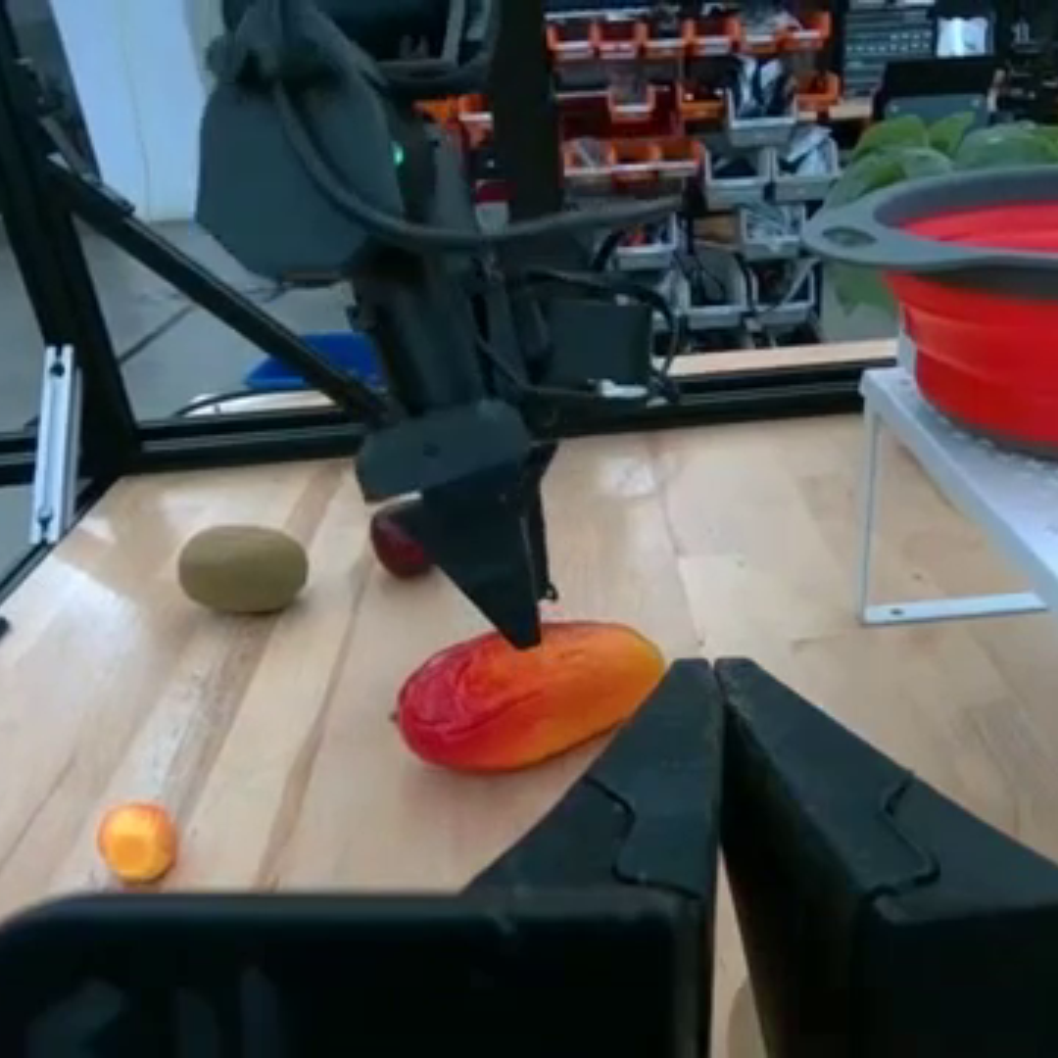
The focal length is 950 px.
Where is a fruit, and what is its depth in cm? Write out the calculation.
Position in the image: (530, 697)
Endpoints: (403, 735), (657, 650)
Apparent span = √((657 − 403)² + (735 − 650)²) = 268 px
Real span ≈ 11.8 cm
Depth = focal length × real span ÷ apparent span = 950 × 11.8 ÷ 268 = 41.8 cm
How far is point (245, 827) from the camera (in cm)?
40.1
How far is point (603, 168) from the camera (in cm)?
226.7
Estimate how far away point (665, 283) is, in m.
2.359
